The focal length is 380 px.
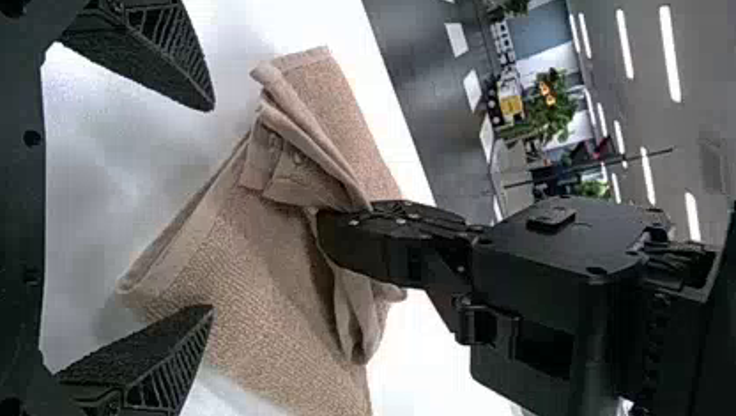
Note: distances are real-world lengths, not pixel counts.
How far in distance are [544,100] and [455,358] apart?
29.509 feet

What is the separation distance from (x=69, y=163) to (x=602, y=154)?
6812 mm

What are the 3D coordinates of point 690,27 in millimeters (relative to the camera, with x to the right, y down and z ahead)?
(3687, -2064, 4350)

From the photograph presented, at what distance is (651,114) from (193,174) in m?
7.820

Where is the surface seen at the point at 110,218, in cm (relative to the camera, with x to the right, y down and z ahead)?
(-11.6, 0.5, 17.0)

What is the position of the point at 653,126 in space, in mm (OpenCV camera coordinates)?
(4703, -1343, 6263)

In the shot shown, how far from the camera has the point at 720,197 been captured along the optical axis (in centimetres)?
468.1

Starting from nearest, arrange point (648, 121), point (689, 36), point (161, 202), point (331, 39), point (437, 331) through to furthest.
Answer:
point (161, 202), point (331, 39), point (437, 331), point (689, 36), point (648, 121)

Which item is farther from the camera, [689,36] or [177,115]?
[689,36]

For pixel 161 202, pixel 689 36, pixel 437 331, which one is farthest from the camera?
pixel 689 36

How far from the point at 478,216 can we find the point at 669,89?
3314 mm

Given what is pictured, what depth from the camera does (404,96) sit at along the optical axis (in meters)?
3.334

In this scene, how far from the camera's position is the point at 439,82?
465.3 centimetres

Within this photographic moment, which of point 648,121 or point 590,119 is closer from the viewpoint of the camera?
point 648,121

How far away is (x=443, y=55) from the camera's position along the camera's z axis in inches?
205.88

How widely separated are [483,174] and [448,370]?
572.8 centimetres

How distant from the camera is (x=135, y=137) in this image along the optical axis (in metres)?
0.188

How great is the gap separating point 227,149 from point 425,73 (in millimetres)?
4198

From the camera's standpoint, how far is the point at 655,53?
5.449 metres

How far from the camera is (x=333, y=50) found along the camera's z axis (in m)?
0.401

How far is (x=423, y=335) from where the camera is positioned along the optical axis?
0.451m

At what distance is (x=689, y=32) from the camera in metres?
4.410
